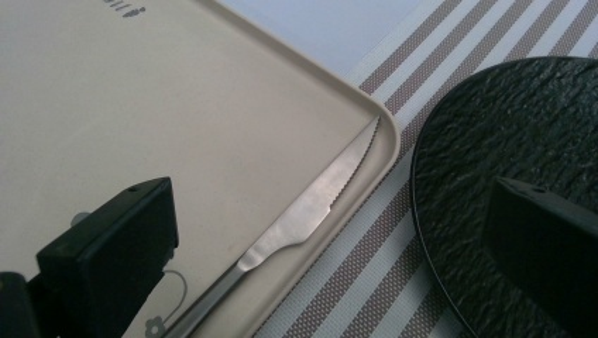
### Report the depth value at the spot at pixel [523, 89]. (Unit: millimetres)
197

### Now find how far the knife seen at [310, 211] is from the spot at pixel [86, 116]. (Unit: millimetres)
178

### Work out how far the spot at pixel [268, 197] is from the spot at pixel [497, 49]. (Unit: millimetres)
209

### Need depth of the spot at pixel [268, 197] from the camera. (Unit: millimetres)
190

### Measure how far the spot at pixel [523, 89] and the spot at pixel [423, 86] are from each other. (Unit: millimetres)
61

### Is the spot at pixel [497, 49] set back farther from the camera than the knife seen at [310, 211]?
Yep

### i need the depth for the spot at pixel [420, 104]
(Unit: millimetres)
217

